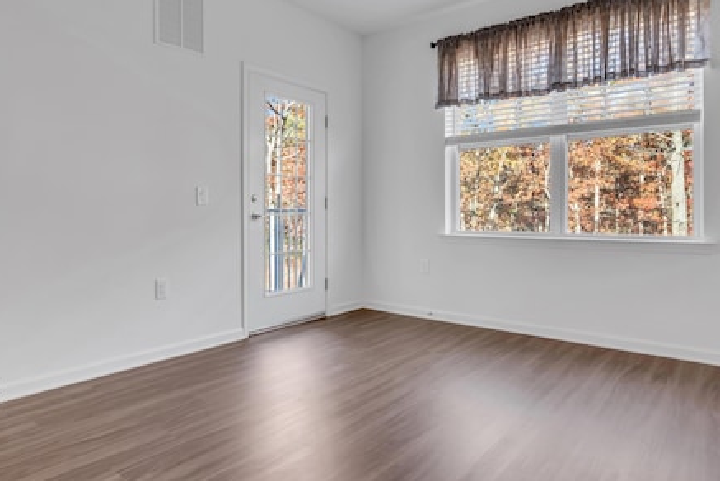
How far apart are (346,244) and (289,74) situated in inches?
69.1

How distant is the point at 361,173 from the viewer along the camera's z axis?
523 cm

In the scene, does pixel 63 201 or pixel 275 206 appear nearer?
pixel 63 201

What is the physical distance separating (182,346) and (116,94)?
1787 millimetres

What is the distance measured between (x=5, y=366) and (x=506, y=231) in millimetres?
3753

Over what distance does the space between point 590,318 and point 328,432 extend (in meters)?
2.51

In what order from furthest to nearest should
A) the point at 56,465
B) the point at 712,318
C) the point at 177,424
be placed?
the point at 712,318, the point at 177,424, the point at 56,465

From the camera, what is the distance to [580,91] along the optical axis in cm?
398

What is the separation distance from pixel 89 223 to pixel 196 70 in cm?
137

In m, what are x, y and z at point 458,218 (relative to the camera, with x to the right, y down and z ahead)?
(0.91, -0.22, 4.71)

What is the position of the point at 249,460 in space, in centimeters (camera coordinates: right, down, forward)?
(-46, 91, 209)

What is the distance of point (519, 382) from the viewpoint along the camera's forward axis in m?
3.12

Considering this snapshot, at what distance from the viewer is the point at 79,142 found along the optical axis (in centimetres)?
292

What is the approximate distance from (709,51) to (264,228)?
3398 millimetres

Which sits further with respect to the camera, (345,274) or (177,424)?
(345,274)

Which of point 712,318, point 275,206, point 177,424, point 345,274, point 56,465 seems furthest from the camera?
point 345,274

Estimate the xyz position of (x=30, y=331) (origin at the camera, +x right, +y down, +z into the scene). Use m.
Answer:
(-1.87, 0.52, 2.74)

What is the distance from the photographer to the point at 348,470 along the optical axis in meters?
2.04

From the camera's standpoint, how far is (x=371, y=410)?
104 inches

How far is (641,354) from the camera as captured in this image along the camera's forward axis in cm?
374

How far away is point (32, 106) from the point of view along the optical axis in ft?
8.84

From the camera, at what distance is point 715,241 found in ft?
11.4

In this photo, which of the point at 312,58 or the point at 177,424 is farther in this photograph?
the point at 312,58
